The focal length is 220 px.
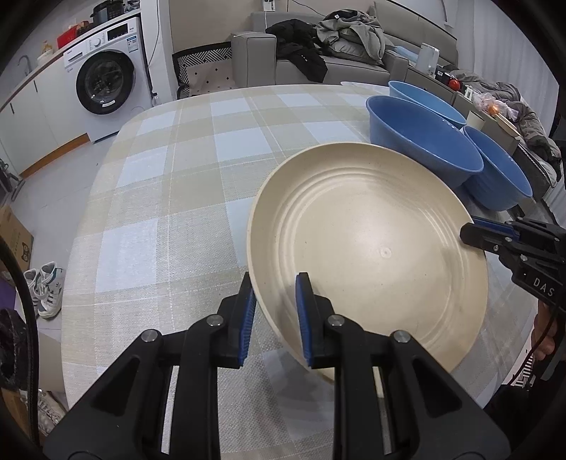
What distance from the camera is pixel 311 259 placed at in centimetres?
17.0

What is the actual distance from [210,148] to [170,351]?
13.27 inches

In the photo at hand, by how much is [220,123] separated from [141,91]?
1.753m

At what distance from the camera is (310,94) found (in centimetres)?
52.2

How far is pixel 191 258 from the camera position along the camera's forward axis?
0.218 metres

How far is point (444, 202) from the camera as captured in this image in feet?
0.609

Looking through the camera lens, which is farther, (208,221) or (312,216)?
(208,221)

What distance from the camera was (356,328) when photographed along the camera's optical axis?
0.074m

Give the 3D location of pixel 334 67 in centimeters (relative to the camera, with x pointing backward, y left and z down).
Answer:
(-151.6, -51.7, -139.2)

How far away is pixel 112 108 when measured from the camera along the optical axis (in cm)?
130.8

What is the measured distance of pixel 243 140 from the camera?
1.166 ft

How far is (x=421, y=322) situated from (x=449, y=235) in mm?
103

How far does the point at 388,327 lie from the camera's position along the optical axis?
145 millimetres

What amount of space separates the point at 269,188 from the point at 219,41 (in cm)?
274.0

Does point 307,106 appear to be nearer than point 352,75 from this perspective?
Yes

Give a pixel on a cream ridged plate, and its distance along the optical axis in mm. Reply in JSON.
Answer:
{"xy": [368, 248], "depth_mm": 183}

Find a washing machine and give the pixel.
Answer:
(106, 78)

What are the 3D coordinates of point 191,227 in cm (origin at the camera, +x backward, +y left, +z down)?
(-24.3, 9.9, 0.4)

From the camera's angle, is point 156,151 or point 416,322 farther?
point 156,151

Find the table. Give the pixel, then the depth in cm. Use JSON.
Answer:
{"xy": [177, 198], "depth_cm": 27.1}
